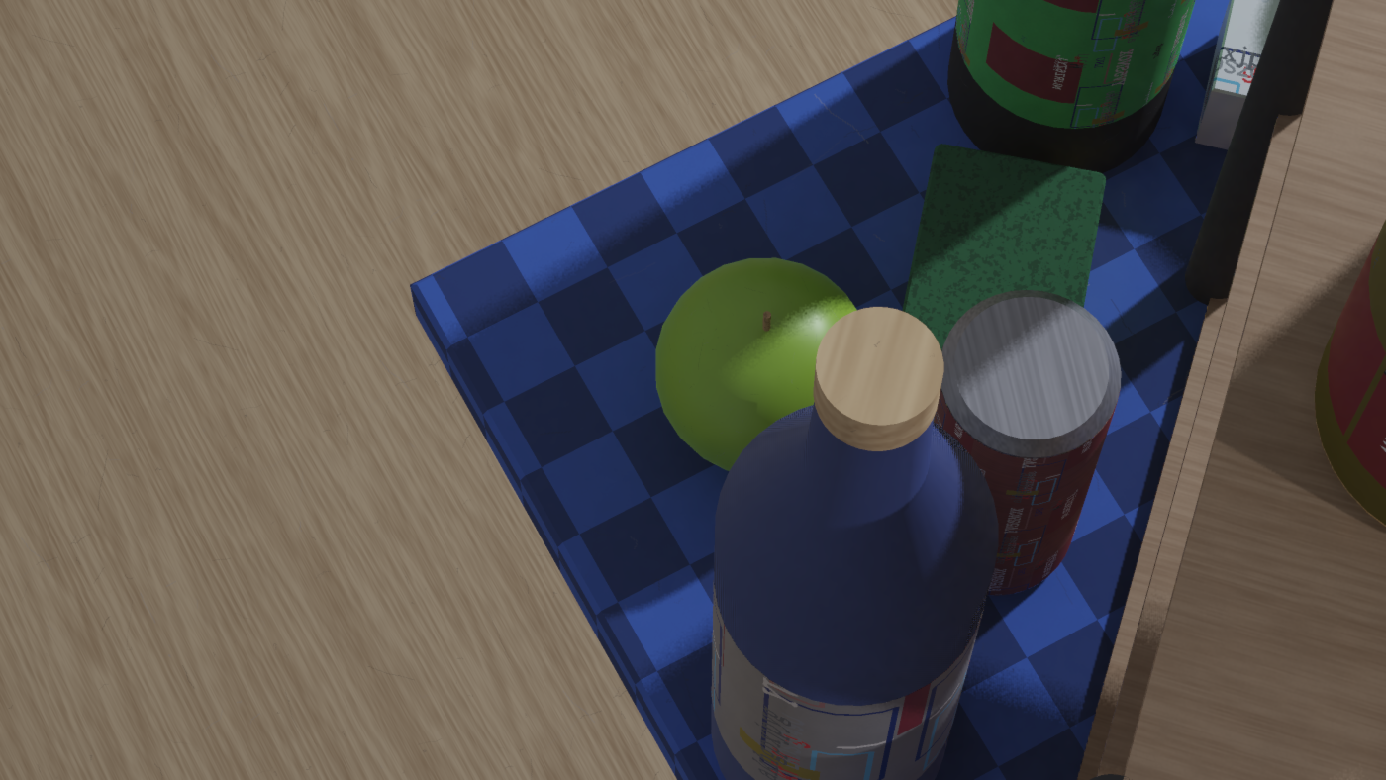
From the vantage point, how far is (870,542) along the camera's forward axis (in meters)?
0.805

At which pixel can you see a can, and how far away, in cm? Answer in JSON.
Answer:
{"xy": [1030, 420], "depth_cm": 92.1}

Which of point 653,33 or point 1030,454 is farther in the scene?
point 653,33

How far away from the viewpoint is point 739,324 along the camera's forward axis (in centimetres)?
100.8

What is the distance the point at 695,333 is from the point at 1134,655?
7.79 inches

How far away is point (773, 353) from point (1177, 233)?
17.0 centimetres

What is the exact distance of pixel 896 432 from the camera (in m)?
0.746

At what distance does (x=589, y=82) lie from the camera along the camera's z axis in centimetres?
204.6

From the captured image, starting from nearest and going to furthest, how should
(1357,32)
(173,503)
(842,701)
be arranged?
(1357,32) → (842,701) → (173,503)

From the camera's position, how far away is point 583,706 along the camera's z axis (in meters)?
1.890

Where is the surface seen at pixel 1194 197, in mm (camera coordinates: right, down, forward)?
(172, -66, 1096)

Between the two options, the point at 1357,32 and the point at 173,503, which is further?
the point at 173,503

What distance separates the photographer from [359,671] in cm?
189.8

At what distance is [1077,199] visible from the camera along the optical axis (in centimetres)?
105.8

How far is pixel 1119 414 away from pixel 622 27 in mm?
1042

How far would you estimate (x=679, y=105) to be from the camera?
2040 mm

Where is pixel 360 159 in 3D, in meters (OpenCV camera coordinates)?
(-0.211, -0.146, 2.026)

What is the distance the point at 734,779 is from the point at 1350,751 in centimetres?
30.3
